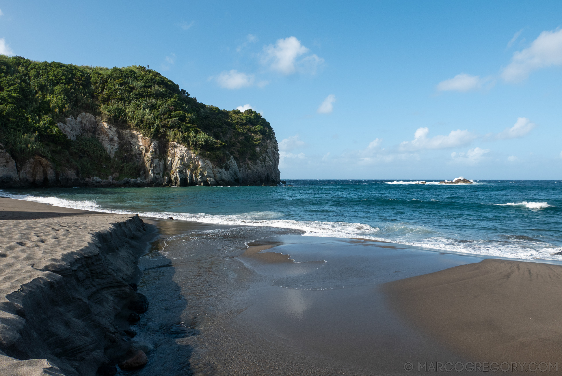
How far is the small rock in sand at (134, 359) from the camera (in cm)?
297.3
